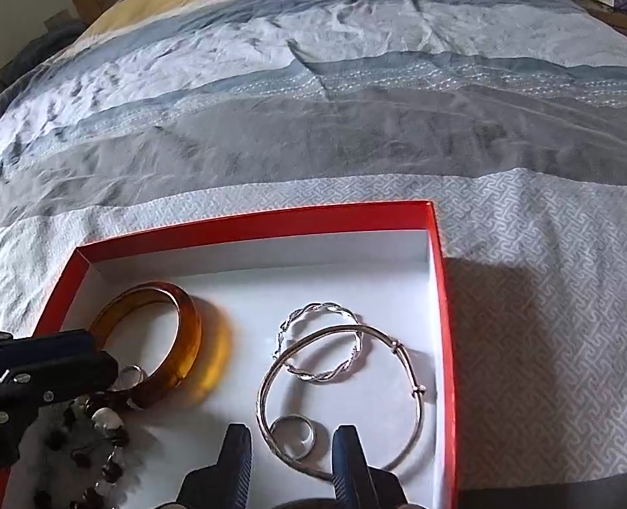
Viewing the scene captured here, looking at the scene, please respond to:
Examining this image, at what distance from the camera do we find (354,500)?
78 millimetres

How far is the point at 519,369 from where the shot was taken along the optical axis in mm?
152

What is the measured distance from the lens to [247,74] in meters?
0.462

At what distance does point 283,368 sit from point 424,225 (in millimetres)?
91

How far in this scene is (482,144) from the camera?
0.869 feet

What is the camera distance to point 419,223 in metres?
0.183

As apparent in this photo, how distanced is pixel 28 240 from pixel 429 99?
37.4 cm

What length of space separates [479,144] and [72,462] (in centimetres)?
31.9

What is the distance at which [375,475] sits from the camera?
0.088 metres

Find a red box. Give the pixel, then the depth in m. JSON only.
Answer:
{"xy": [254, 221], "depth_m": 0.199}

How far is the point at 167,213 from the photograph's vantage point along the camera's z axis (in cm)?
28.0

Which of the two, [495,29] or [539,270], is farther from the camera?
[495,29]

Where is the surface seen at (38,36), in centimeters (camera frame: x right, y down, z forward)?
(-136.3, -122.7, 155.8)

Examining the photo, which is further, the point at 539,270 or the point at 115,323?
the point at 115,323

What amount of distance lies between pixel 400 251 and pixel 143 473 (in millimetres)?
160

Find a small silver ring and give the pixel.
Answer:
(295, 438)

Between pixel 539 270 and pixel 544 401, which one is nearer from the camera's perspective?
pixel 544 401

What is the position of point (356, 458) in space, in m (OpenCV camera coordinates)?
(0.012, 0.052, 0.095)

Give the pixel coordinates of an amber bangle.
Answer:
[182,332]

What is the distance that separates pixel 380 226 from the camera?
0.188 meters

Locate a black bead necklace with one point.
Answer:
(82,463)
